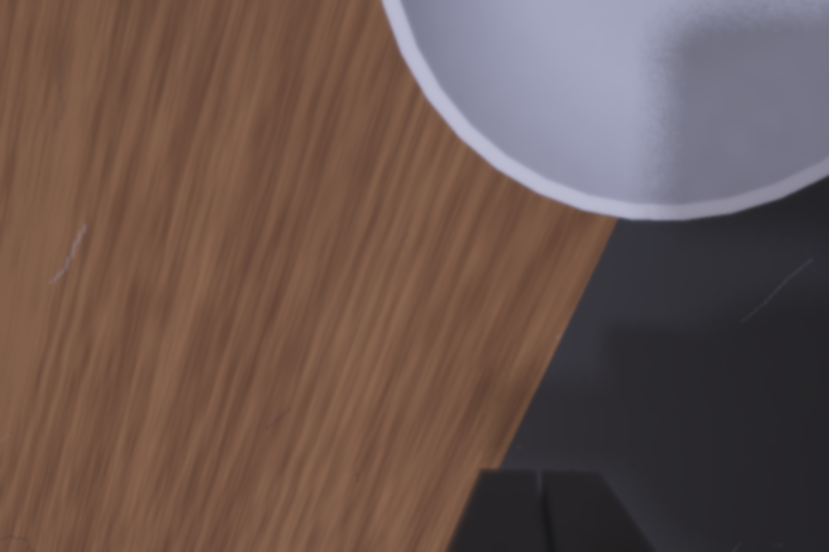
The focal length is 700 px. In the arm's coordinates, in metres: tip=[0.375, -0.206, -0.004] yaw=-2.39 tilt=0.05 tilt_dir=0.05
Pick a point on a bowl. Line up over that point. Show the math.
Bowl: pixel (650, 28)
Going straight down, the gripper lands at: (519, 272)
Offset right in the image ≈ 0.024 m
Offset up in the image ≈ 0.056 m
Image right, in the arm's axes = (cos(yaw), sin(yaw)) = (cos(-2.39), sin(-2.39)) = (-0.731, -0.683)
Image up, in the arm's axes = (-sin(yaw), cos(yaw)) = (0.683, -0.731)
Move = offset right × image right + offset up × image up = 0.024 × (-0.731, -0.683) + 0.056 × (0.683, -0.731) = (0.021, -0.057) m
Target = tip + move = (0.375, -0.206) + (0.021, -0.057) = (0.396, -0.263) m
Distance to move = √(0.021² + (-0.057)²) = 0.061 m
Already lined up (within 0.02 m)? 0.061 ≥ 0.02, so no
